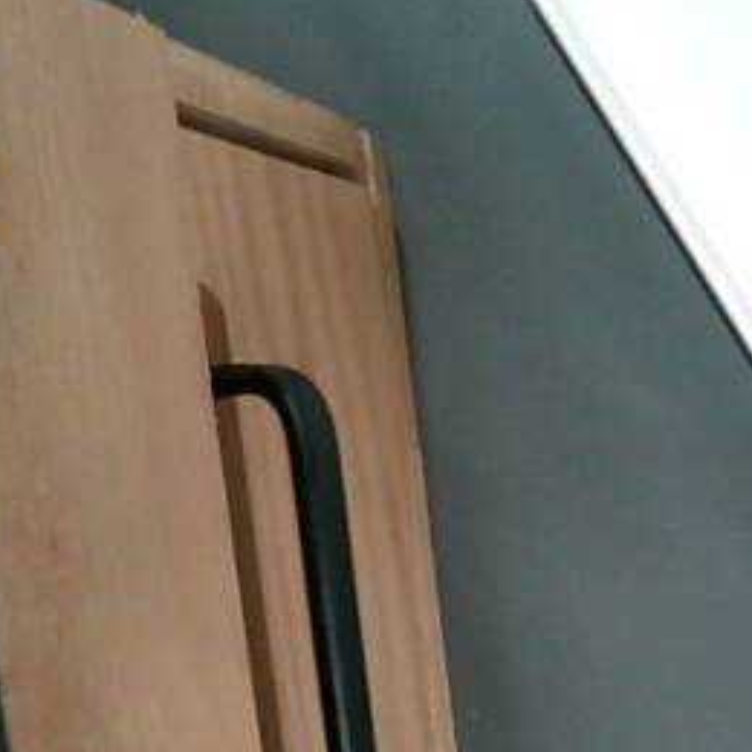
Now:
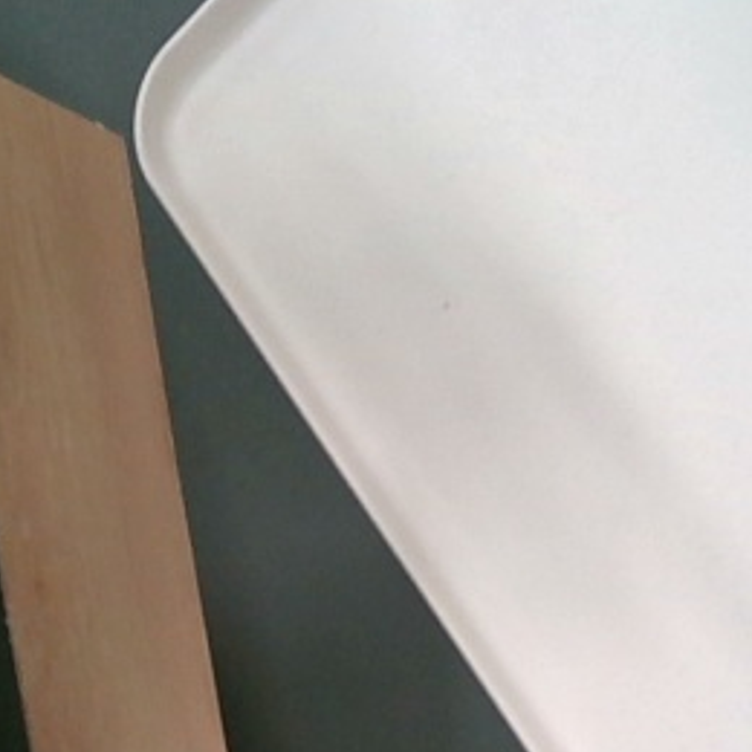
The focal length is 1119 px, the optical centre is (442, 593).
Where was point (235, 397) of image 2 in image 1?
[595, 239]
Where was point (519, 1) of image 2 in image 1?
out of view
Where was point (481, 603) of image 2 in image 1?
out of view
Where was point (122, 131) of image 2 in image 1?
out of view
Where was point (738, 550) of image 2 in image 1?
out of view
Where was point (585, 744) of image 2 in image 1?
out of view
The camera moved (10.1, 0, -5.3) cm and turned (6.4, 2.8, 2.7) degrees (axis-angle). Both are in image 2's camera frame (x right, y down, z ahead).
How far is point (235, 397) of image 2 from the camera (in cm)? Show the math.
In image 1: (595, 239)
Lens distortion: small
Corrected for the turn = (595, 239) rotated by (-6.4, -2.8, -2.7) degrees = (523, 368)
Parallax in x = 523 - 235 = 288 px
Pixels from centre = 523 - 442 = 81 px
Depth = (focal length * move right - pixels from centre * move ahead) / parallax = (1119 * 10.1 - 81 * (-5.3)) / 288 = (11301.9 - (-429.3)) / 288 = 11731.2 / 288 = 40.7 cm
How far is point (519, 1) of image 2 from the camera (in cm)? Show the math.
In image 1: out of view, so can't triangulate
Depth ~ 35.8 cm
